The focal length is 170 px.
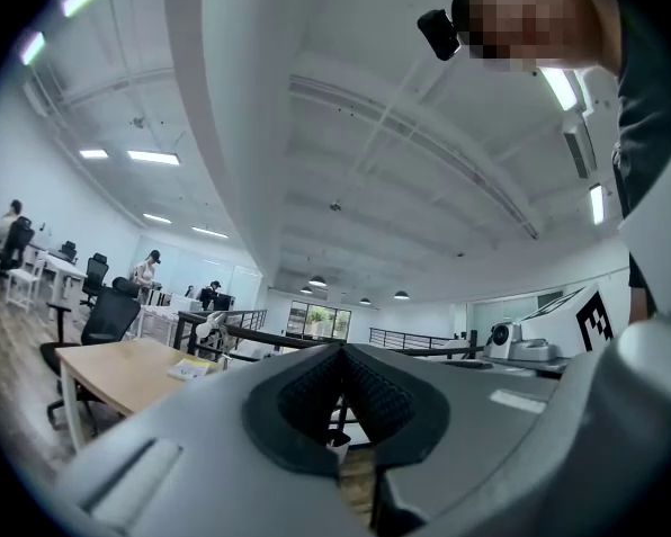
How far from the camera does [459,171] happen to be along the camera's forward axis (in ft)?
6.287

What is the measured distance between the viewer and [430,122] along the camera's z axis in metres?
1.421

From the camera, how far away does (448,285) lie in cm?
556.4

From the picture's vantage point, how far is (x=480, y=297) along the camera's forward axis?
4.761m

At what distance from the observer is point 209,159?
1.004 meters

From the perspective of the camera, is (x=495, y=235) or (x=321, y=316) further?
(x=321, y=316)

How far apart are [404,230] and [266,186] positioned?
3.480 meters

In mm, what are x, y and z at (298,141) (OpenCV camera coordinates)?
(-593, -2012, 2287)

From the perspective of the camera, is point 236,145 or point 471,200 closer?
point 236,145

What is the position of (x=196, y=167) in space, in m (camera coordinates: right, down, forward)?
(-3.096, -2.211, 2.819)

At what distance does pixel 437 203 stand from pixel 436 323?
466.9 centimetres

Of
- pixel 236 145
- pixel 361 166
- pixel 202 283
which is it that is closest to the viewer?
pixel 236 145

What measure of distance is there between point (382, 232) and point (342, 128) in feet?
9.827

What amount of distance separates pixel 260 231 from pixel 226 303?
228.1 centimetres

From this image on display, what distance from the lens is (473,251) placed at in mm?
4423

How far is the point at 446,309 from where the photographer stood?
5590mm

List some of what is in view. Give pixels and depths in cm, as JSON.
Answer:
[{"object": "lamp", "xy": [212, 324], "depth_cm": 53.8}]

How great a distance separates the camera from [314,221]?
4.600 m
